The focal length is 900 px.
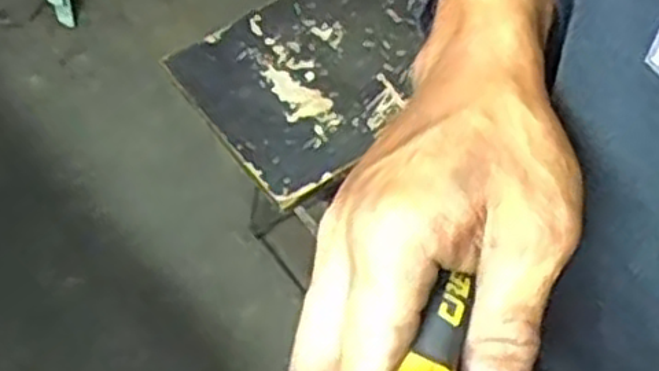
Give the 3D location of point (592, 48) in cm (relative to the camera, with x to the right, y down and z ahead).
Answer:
(8.8, -4.6, 30.2)

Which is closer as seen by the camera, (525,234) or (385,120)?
(525,234)

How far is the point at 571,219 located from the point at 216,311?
1.25 metres

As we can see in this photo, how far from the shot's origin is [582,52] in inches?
12.08

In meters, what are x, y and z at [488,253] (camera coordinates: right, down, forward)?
(0.050, 0.021, 0.285)

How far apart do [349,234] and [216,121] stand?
80.4 centimetres

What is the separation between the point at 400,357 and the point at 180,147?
4.487 feet

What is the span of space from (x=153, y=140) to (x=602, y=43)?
1373mm

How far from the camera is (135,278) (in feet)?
4.88

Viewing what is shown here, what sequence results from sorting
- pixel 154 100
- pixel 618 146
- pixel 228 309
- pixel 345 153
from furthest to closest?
pixel 154 100
pixel 228 309
pixel 345 153
pixel 618 146

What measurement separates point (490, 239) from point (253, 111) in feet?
2.71

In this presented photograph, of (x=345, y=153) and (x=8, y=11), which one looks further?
(x=8, y=11)

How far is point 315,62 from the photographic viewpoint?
3.738ft

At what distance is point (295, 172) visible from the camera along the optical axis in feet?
3.41

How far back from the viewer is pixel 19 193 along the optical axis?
69.65 inches

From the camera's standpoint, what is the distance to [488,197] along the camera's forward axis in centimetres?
28.1

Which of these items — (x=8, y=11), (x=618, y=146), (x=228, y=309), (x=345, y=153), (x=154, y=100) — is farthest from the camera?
(x=8, y=11)

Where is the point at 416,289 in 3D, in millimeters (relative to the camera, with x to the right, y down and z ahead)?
(27, 32, 276)

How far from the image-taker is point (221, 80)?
1122mm

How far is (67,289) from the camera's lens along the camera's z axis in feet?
5.19

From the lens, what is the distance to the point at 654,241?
0.32m

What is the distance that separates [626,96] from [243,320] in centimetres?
122.5

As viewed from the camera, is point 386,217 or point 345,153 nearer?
point 386,217
